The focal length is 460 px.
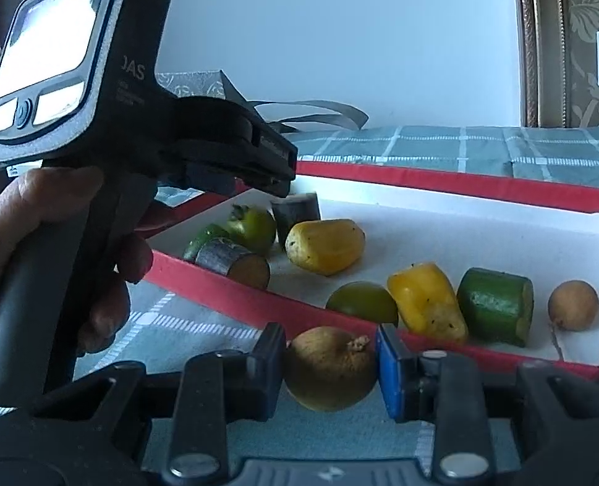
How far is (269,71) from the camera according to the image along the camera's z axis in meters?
0.825

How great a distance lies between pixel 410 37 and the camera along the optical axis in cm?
71.1

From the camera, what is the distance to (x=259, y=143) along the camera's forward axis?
208 millimetres

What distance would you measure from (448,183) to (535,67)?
41.9 centimetres

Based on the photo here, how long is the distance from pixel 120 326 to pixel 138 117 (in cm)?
8.4

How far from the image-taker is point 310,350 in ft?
0.417

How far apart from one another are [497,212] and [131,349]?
27.3cm

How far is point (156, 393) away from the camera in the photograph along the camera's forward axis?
0.286ft

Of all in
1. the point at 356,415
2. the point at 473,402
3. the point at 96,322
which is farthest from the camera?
the point at 356,415

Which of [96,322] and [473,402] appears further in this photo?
[96,322]

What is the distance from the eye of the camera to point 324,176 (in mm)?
422

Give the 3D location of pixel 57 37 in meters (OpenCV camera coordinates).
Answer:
(-0.095, -0.077, 0.148)

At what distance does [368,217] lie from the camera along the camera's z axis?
1.210 feet

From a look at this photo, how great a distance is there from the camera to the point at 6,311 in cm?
14.4

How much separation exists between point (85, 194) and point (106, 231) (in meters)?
0.028

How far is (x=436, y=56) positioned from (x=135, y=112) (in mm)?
678

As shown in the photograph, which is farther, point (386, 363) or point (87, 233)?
point (87, 233)

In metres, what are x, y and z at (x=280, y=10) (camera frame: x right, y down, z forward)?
(-0.039, -0.422, 0.766)

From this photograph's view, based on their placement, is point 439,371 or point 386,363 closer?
point 439,371

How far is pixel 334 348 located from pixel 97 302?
0.105m

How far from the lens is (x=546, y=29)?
577 millimetres

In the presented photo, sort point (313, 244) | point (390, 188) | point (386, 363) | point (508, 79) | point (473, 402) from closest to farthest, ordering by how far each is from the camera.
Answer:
1. point (473, 402)
2. point (386, 363)
3. point (313, 244)
4. point (390, 188)
5. point (508, 79)

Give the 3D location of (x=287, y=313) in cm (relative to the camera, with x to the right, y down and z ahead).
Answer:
(-0.6, 3.5, 23.0)
